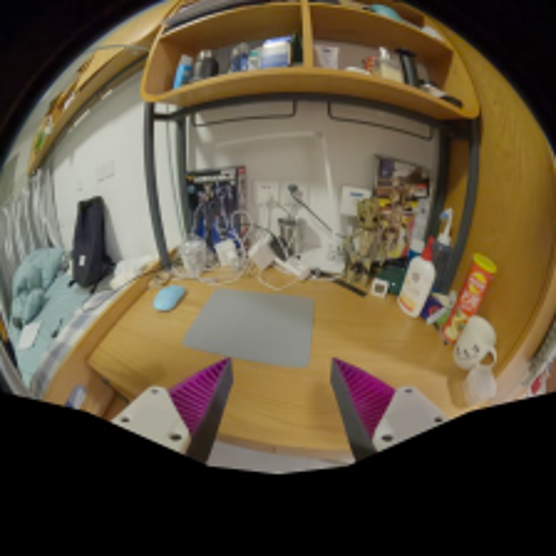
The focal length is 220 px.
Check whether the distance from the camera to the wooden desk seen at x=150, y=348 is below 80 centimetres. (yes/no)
Yes.
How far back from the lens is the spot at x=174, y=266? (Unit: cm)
About 67.0 centimetres.
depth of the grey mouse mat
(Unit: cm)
About 46.9 centimetres.
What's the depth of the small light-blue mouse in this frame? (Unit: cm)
About 51.3 centimetres.
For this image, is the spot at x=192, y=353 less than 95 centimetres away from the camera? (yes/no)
Yes.
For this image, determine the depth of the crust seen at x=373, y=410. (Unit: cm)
Not in the image.
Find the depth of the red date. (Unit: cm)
Not in this picture.
